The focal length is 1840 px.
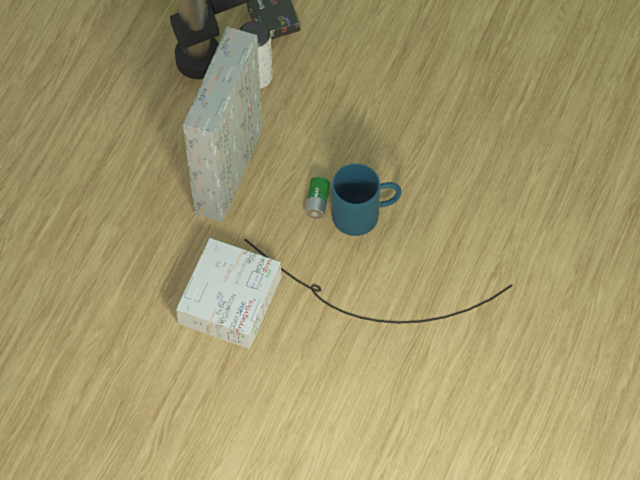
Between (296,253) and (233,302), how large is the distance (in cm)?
16.0

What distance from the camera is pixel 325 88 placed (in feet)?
10.22

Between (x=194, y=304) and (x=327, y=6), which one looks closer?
(x=194, y=304)

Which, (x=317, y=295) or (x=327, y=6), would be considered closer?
(x=317, y=295)

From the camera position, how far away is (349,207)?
2.90 metres

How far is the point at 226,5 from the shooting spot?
10.023 feet

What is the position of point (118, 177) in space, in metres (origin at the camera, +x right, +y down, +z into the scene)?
(-0.333, -0.103, 3.037)

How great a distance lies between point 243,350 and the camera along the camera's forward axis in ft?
9.48

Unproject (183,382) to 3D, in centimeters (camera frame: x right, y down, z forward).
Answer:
(-21.3, 22.2, 286.5)

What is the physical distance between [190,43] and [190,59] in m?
0.07

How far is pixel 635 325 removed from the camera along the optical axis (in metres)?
2.91

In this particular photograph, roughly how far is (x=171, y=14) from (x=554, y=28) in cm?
66.3

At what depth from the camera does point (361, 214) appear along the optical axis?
2921 millimetres

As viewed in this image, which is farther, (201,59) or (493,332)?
(201,59)

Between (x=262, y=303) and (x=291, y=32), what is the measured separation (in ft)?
1.79

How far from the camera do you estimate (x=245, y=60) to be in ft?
9.22

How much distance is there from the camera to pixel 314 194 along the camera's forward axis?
117.46 inches
